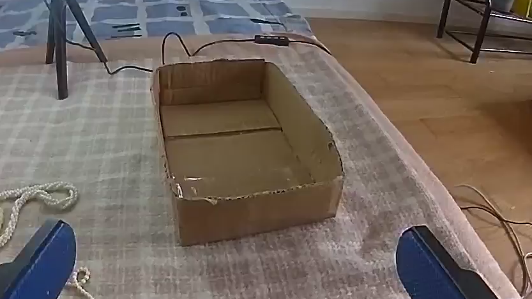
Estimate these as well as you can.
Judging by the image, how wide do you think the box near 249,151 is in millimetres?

193 millimetres

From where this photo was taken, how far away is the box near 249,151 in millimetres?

477 millimetres

